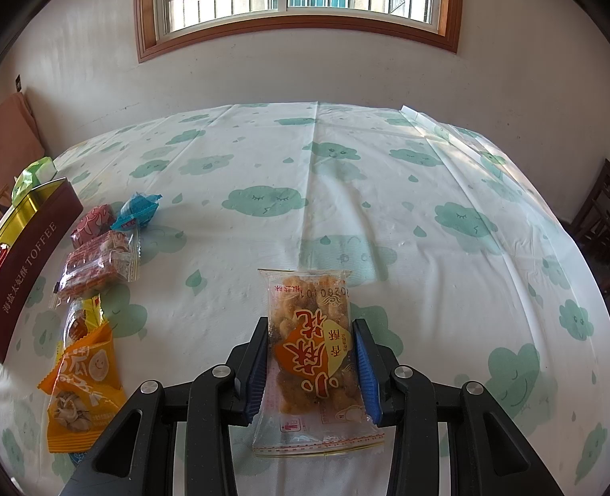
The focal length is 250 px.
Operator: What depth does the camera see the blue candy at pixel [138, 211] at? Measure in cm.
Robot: Around 16.6cm.
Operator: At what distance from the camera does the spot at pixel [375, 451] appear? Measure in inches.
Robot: Around 3.3in.
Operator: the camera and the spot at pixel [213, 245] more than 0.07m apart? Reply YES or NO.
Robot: YES.
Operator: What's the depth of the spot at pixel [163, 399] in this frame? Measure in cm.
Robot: Around 6.1cm.
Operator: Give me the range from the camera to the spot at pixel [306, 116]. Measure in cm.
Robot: Around 37.5cm.
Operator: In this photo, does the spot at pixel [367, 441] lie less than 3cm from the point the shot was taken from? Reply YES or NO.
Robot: NO.
